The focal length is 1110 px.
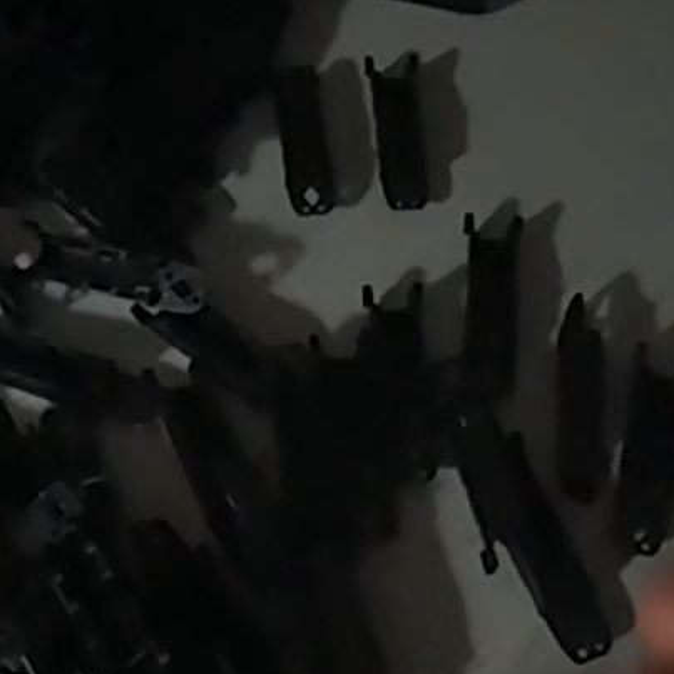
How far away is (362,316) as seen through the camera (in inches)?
13.59

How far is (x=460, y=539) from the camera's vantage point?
311 mm

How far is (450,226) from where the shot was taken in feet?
1.20

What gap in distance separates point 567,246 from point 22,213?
7.08 inches

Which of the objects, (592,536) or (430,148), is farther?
(430,148)

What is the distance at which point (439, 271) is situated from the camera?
35.8 centimetres

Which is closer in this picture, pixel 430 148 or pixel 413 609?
pixel 413 609

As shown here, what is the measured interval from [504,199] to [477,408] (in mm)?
91

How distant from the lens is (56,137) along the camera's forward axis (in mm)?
376

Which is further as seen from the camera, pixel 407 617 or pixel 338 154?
pixel 338 154

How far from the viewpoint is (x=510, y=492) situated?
307 mm

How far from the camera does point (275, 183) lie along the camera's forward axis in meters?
0.38

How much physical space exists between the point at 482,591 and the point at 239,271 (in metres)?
0.13

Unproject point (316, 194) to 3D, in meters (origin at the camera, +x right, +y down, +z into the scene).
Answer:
(-0.007, -0.047, 0.369)

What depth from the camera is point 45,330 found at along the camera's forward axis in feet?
1.13

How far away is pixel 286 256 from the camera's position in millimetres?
361

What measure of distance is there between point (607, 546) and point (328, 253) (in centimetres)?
12.8

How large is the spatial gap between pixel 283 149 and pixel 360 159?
2.7 cm

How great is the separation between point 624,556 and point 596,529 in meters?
0.01

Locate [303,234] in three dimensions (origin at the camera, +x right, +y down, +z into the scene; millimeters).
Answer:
(-11, -34, 365)

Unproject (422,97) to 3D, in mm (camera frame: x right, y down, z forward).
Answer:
(30, -84, 390)
